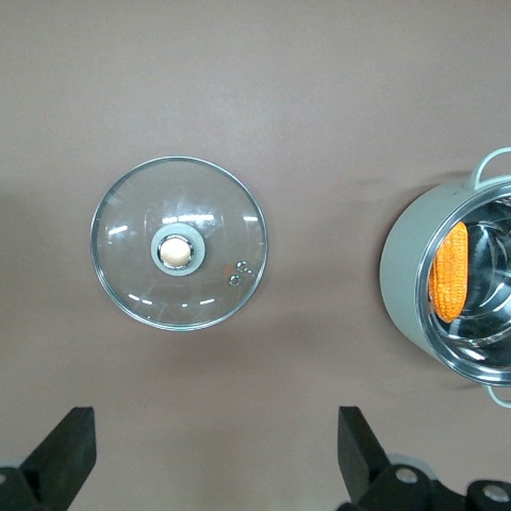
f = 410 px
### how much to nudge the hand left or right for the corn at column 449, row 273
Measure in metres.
0.260 metres to the right.

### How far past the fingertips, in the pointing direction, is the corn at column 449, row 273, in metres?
0.339 metres.

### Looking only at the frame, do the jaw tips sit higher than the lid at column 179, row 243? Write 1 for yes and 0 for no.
0.

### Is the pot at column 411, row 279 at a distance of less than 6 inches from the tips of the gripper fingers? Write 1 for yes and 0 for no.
0

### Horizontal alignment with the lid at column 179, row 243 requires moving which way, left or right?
Left.

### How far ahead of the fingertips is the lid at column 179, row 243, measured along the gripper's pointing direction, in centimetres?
35.6 centimetres.

